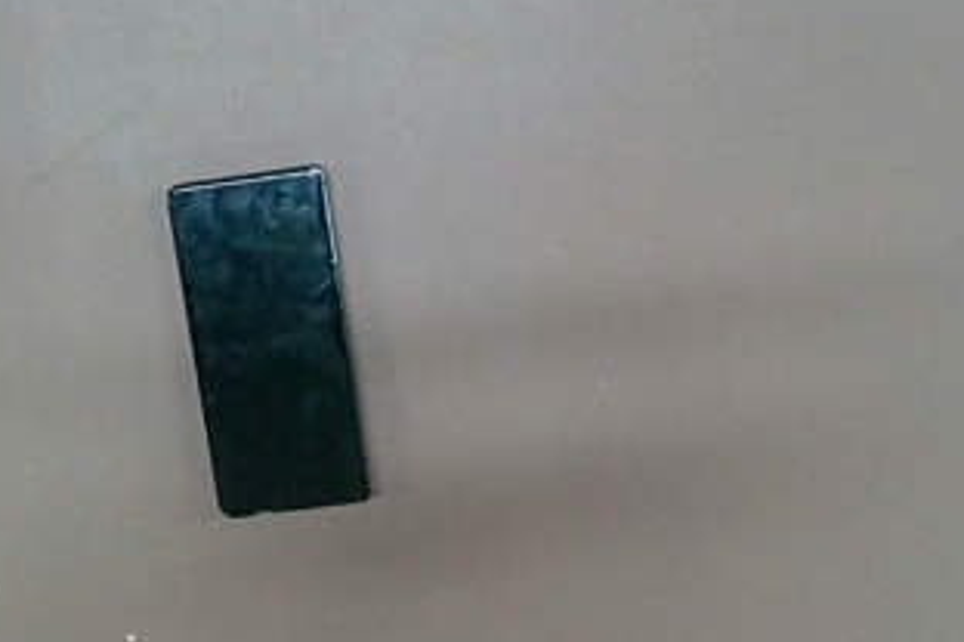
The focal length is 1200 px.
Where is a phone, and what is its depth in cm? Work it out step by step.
Position in the image: (251, 236)
Edge pixels: (245, 177), (293, 507)
Apparent size = sqrt((293 - 245)**2 + (507 - 177)**2) = 333 px
Actual size ~ 15.6 cm
Distance = focal length * actual size / apparent size = 1200 * 15.6 / 333 = 56.2 cm
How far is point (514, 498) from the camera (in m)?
0.57
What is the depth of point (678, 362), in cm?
56.2
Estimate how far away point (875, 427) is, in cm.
57.0
